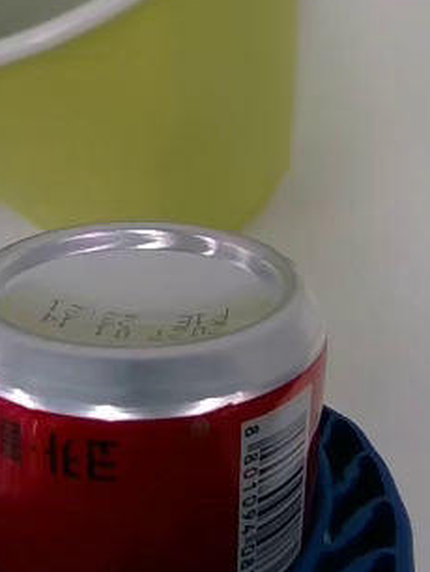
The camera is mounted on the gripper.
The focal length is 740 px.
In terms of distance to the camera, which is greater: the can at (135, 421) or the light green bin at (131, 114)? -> The light green bin.
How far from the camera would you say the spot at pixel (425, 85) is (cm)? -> About 38.6cm.
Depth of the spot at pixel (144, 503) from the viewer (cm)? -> About 9.8cm.
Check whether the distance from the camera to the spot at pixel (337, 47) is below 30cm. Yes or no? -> No.
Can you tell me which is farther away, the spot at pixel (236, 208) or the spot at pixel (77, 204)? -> The spot at pixel (236, 208).
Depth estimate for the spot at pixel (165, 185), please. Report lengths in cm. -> About 26.6cm.
